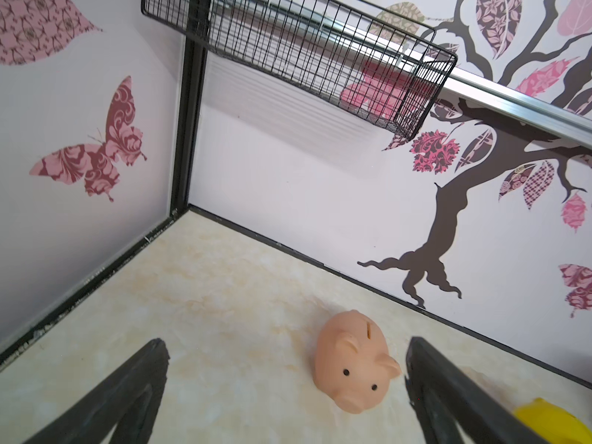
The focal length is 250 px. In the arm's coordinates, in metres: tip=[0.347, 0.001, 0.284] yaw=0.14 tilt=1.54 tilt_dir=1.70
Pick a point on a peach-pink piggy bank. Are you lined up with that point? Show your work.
Peach-pink piggy bank: pixel (356, 369)
Going straight down, the gripper lands: below the picture
Offset right in the picture ≈ 0.148 m
Offset up in the picture ≈ 0.123 m
Picture right, in the arm's axes = (cos(yaw), sin(yaw)) = (cos(0.14), sin(0.14)) = (0.990, 0.140)
Picture up, in the arm's axes = (-sin(yaw), cos(yaw)) = (-0.140, 0.990)
Move = offset right × picture right + offset up × picture up = 0.148 × (0.990, 0.140) + 0.123 × (-0.140, 0.990) = (0.129, 0.142) m
Target = tip + move = (0.347, 0.001) + (0.129, 0.142) = (0.476, 0.143) m
Length of the move = √(0.129² + 0.142²) = 0.192 m
Lined up (within 0.02 m)? 0.192 ≥ 0.02, so no
